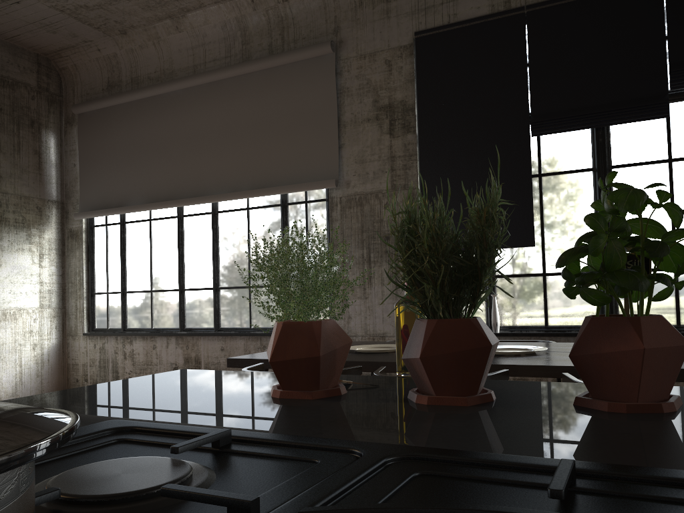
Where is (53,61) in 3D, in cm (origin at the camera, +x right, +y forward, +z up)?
(-448, 918, 331)

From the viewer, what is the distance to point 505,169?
626 centimetres

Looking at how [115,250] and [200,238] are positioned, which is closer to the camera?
[200,238]

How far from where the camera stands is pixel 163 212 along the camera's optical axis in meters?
8.49

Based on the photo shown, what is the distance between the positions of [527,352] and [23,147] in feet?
26.0

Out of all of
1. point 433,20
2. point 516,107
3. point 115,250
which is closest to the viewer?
point 516,107

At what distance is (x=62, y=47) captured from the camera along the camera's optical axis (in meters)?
8.81

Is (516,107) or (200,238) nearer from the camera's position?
(516,107)

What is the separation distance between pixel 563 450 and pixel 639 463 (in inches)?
2.7

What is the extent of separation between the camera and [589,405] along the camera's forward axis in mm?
769

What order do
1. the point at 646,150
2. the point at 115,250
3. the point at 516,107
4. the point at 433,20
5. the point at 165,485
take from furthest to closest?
the point at 115,250
the point at 433,20
the point at 516,107
the point at 646,150
the point at 165,485

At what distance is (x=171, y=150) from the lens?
8.28 m

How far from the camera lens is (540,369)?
3.34m

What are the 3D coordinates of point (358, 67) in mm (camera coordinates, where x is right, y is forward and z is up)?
(195, 7039, 2479)

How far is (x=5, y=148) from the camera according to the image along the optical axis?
843 cm

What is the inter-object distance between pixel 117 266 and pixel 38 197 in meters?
1.57

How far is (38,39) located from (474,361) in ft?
31.6

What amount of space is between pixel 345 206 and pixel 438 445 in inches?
258

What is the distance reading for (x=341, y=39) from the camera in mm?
7145

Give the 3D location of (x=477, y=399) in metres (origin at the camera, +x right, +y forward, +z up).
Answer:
(0.19, 0.82, -0.17)

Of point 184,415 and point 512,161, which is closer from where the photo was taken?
point 184,415

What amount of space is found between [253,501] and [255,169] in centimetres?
746

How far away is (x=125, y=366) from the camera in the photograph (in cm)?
863
